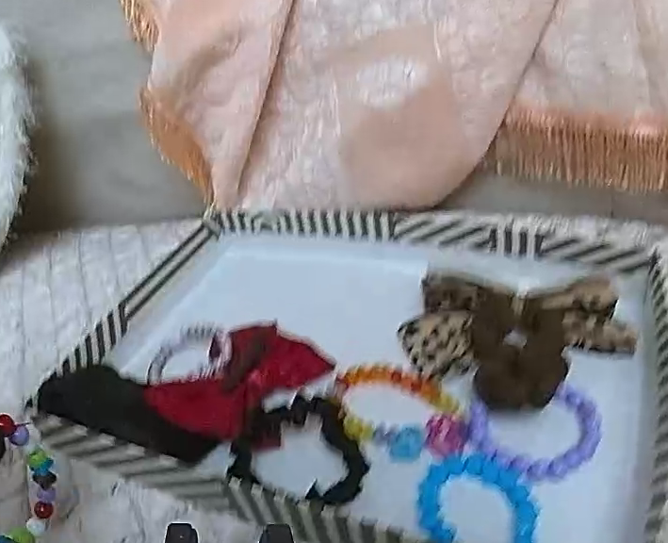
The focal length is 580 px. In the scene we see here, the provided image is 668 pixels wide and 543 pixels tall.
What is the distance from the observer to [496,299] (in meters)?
0.324

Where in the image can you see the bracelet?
(23, 482)

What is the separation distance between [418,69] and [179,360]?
0.272 meters

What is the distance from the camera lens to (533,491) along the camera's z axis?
24.1cm

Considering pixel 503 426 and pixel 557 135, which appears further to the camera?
pixel 557 135

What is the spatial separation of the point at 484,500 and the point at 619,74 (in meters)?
0.310

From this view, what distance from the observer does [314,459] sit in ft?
0.913

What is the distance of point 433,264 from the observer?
0.401 meters

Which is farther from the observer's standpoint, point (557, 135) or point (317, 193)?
point (317, 193)

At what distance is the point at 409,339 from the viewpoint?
336 mm

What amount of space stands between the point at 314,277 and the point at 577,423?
213 mm

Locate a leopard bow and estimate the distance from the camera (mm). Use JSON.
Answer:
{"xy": [441, 338], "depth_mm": 332}

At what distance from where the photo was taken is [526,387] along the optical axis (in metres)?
0.263

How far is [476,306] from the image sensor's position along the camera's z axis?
33.2 centimetres

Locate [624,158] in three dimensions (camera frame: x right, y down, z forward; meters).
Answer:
(0.218, -0.092, 0.393)

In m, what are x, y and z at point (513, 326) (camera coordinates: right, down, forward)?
(0.099, 0.026, 0.309)

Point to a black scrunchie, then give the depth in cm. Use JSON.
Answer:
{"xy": [301, 453], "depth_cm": 28.3}

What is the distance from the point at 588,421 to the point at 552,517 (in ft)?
0.188

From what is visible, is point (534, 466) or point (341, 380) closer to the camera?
point (534, 466)

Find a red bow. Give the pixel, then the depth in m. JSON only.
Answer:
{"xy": [239, 387], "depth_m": 0.295}

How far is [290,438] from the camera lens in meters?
0.292
